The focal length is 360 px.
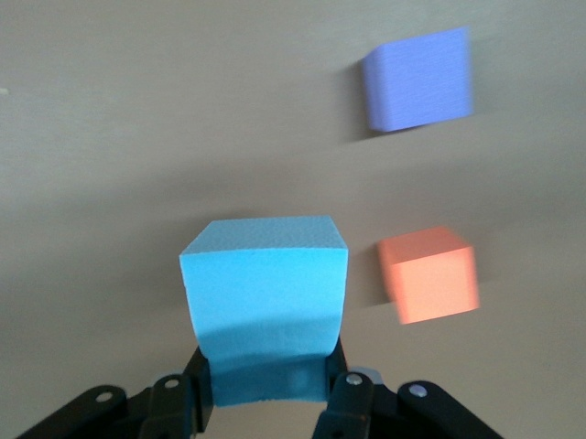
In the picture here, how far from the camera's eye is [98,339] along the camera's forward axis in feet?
1.243

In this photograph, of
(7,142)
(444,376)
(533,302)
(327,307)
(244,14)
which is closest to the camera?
(327,307)

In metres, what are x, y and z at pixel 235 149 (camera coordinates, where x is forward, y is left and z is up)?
(0.319, 0.054, 0.064)

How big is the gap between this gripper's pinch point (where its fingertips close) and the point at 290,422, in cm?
30.4

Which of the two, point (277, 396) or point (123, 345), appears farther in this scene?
point (123, 345)

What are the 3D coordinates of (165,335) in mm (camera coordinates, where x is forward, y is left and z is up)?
(378, 139, -123)

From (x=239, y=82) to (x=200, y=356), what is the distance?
0.238 m

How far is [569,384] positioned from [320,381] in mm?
421

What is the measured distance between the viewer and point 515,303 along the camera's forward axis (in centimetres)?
36.7

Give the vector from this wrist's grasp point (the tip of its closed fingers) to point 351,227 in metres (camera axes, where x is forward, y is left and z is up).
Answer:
(0.177, -0.064, 0.054)

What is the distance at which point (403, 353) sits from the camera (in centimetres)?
38.4

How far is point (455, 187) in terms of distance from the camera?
12.96 inches

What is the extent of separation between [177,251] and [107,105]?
0.145 meters

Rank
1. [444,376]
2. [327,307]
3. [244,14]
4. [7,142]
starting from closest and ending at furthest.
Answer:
[327,307] < [244,14] < [7,142] < [444,376]

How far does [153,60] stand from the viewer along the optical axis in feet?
0.972

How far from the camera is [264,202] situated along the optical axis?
1.093 feet

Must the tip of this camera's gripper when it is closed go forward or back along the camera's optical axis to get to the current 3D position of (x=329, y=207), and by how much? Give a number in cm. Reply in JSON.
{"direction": "forward", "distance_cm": 17.1}

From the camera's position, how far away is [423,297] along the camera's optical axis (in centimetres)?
29.8

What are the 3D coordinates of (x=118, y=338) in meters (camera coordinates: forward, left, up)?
(0.379, 0.190, -0.127)

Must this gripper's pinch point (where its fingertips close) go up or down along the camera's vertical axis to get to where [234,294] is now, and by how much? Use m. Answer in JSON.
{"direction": "up", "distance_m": 0.034}

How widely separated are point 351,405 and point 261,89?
0.869 feet

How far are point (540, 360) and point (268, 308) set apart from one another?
1.333 ft

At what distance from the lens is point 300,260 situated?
11.8 centimetres

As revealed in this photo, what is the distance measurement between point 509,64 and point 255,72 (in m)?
0.216

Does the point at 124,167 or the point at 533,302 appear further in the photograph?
the point at 533,302

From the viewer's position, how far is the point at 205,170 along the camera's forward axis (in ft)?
1.065

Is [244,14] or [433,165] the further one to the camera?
[433,165]
